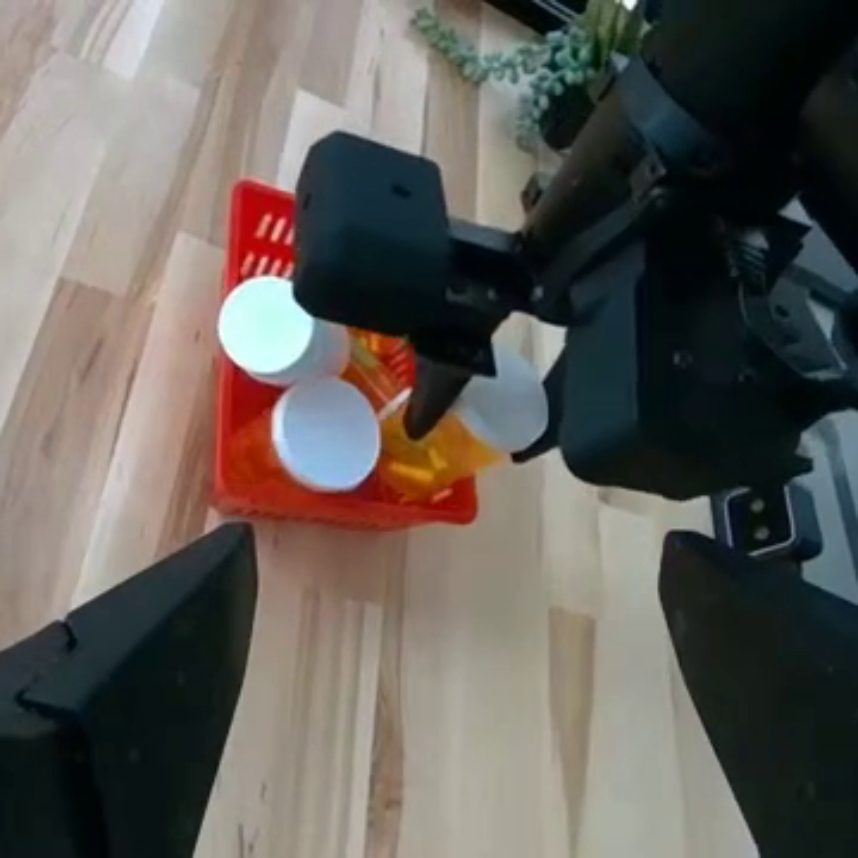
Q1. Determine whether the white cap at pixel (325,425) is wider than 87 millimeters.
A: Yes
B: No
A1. B

